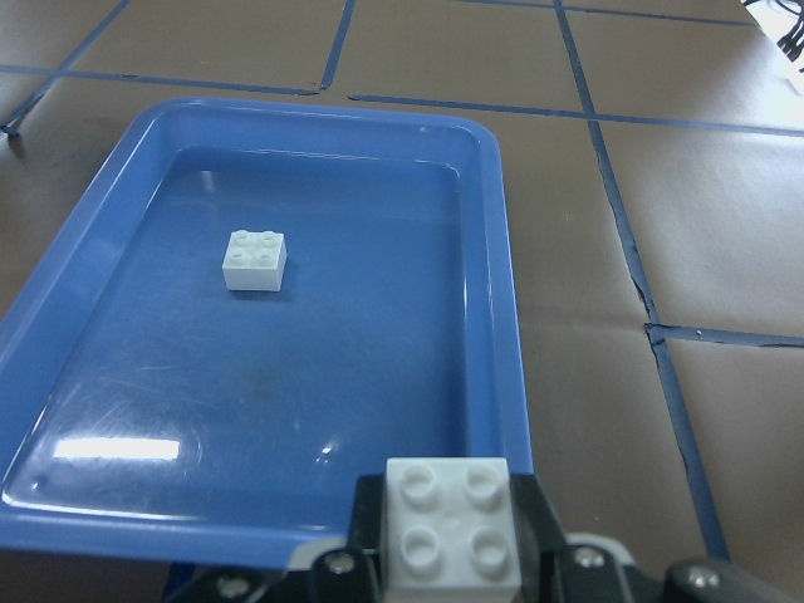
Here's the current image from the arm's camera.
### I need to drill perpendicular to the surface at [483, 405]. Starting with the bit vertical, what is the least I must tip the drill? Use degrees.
around 73 degrees

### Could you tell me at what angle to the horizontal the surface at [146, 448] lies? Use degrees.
around 0 degrees

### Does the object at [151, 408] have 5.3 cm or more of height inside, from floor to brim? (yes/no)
no

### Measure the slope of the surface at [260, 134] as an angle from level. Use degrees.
around 74 degrees

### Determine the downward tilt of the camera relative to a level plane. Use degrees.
around 48 degrees

